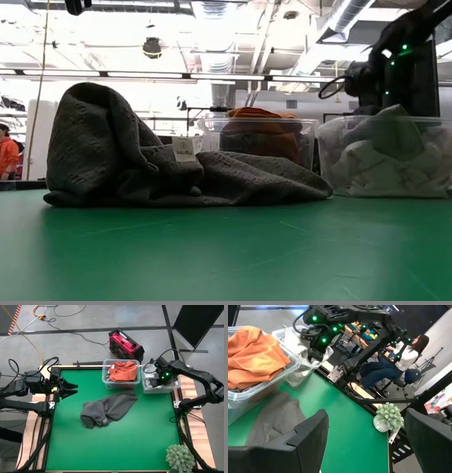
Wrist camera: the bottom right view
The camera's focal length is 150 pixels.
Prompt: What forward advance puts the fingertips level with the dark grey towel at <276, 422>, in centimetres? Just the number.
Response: 30.4

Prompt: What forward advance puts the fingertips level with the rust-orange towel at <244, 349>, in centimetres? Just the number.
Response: 29.8

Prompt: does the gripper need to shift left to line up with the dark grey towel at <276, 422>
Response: Yes

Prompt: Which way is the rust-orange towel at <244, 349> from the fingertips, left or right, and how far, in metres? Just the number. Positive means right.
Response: -0.289

